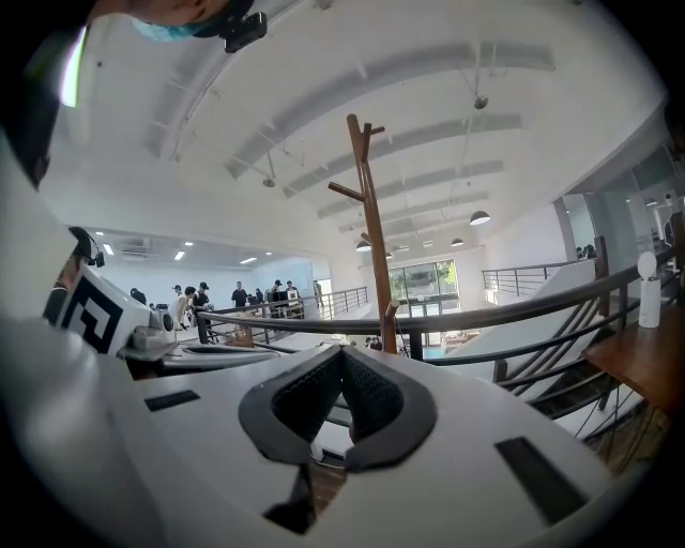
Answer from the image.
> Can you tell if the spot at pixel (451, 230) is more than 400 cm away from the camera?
Yep.
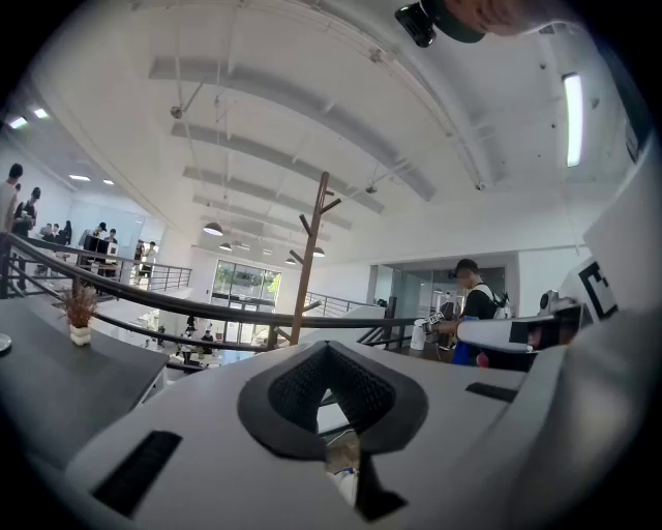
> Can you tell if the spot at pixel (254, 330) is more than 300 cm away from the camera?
Yep.
